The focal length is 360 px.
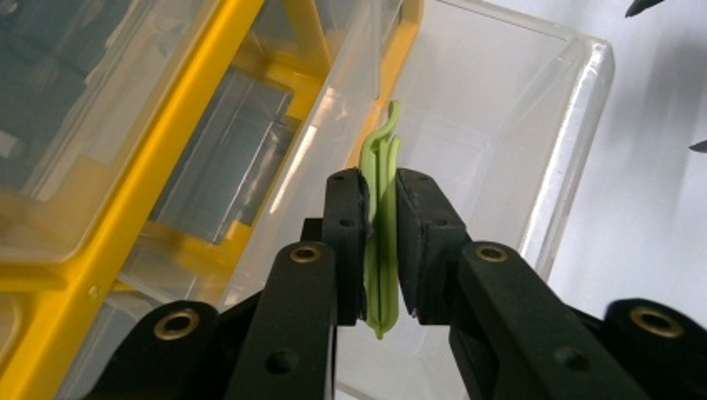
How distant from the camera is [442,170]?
304 mm

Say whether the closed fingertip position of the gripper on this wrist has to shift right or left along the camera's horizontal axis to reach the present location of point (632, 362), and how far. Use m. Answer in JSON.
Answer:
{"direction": "right", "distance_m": 0.034}

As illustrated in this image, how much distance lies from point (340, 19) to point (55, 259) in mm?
159

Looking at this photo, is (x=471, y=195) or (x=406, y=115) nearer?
(x=471, y=195)

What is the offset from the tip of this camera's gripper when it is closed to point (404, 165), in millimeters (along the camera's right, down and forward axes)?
(33, -37, 194)

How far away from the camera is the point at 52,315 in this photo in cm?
8.6

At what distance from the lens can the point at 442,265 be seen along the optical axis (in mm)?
81

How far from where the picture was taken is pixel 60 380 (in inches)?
3.58

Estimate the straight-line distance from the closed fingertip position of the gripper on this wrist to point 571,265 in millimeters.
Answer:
231

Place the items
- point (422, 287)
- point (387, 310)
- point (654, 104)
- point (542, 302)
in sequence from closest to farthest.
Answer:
1. point (542, 302)
2. point (422, 287)
3. point (387, 310)
4. point (654, 104)

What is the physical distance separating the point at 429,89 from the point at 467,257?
275 mm

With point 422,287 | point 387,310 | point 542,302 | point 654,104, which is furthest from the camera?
point 654,104

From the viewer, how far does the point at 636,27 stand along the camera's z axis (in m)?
0.315

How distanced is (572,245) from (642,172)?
0.084m

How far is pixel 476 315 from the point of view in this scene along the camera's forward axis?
0.070 m

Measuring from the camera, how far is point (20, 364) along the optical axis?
0.276 ft

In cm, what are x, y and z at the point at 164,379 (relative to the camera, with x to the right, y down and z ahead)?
(-2.6, 2.5, 5.0)

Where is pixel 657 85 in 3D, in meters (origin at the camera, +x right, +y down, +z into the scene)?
(0.256, -0.096, 0.302)

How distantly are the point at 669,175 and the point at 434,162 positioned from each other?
184 mm

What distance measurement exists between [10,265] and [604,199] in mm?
345

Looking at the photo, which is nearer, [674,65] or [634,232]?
[634,232]

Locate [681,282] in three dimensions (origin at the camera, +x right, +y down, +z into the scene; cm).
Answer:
(24.3, 6.1, 26.7)

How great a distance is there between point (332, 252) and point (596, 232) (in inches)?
11.16

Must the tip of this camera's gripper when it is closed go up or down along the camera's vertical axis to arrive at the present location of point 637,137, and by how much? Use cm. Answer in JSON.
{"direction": "up", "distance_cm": 5.9}

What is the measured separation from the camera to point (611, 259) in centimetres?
27.5

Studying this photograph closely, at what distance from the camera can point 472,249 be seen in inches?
2.99

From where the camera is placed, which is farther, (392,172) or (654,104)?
(654,104)
